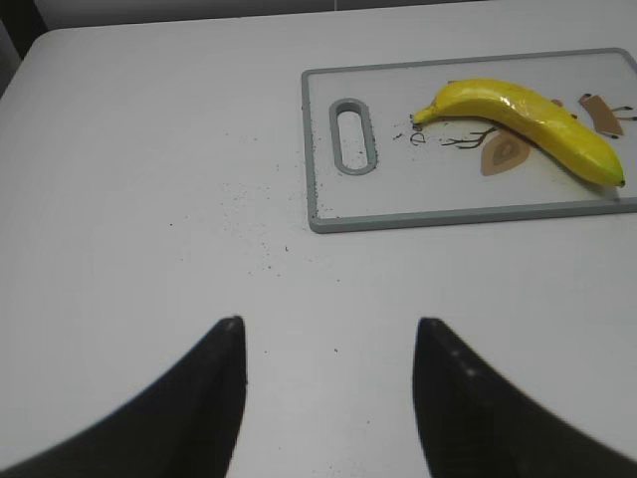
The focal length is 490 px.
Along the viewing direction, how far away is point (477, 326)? about 35.5 cm
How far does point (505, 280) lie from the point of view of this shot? about 37.7 cm
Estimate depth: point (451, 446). about 9.1 cm
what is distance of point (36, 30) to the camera about 68.8 cm
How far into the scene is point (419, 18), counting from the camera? about 61.6 cm
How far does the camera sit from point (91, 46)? about 63.2 cm
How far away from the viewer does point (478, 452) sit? about 7.6 cm
